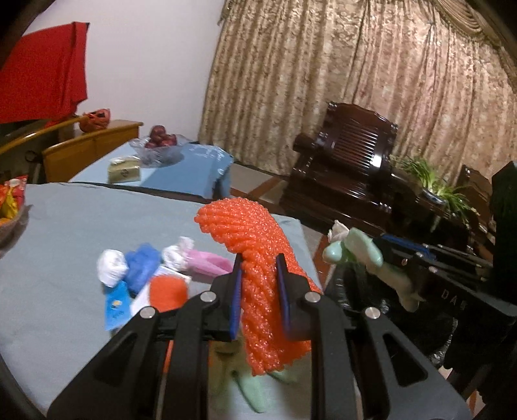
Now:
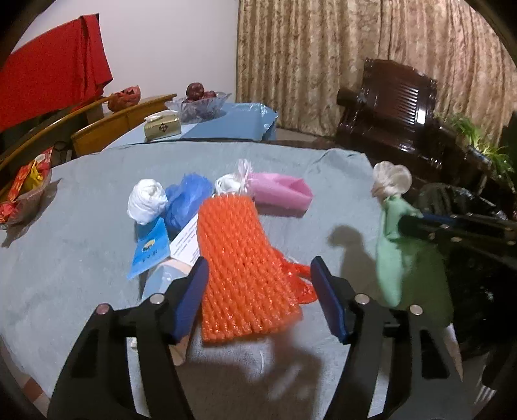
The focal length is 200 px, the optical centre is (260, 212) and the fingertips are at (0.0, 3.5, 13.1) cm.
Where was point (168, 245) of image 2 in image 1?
[131, 308]
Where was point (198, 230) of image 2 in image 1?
[150, 300]
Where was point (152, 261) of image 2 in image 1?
[121, 319]
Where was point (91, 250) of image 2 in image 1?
[68, 293]
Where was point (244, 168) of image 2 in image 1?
[186, 244]
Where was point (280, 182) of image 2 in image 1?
[211, 260]
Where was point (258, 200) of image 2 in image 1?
[195, 271]
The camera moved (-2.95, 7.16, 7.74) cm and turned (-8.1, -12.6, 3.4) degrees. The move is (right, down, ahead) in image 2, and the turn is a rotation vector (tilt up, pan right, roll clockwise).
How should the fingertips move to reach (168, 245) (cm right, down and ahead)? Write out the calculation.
Match in image 1: (131, 308)
Lens distortion: too large to triangulate
Estimated depth ≈ 15.9 cm
Right of the camera ≈ -8.1 cm
Down from the camera ≈ 2.9 cm
From the fingertips = (right, down, depth) - fingertips = (-8.1, 2.9, 15.9) - (0.0, 3.5, 13.1) = (-8.1, -0.6, 2.8) cm
Between the fingers? no
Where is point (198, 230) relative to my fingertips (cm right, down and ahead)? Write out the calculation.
Match in image 1: (150, 300)
Lens distortion: too large to triangulate
Estimated depth ≈ 17.3 cm
Right of the camera ≈ -5.6 cm
Down from the camera ≈ 1.7 cm
From the fingertips = (right, down, depth) - fingertips = (-5.6, 1.7, 17.3) - (0.0, 3.5, 13.1) = (-5.6, -1.8, 4.2) cm
Between the fingers? no
